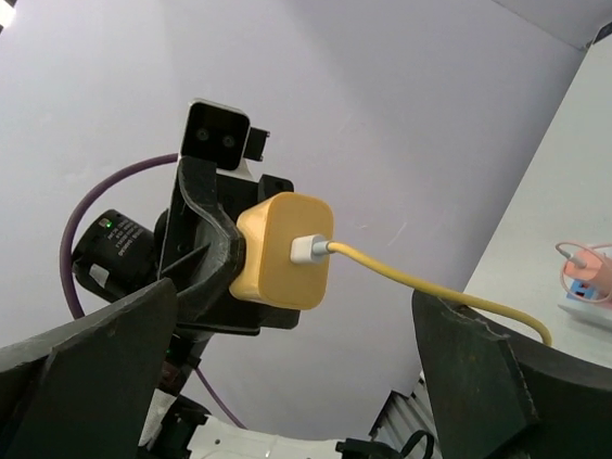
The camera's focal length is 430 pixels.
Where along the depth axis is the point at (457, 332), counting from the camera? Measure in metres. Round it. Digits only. 0.11
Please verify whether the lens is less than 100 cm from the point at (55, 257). yes
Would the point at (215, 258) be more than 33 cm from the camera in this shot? no
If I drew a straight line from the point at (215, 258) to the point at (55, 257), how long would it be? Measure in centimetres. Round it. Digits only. 71
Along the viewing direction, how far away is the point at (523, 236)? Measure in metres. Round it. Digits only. 0.65
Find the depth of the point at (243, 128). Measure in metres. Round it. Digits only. 0.30
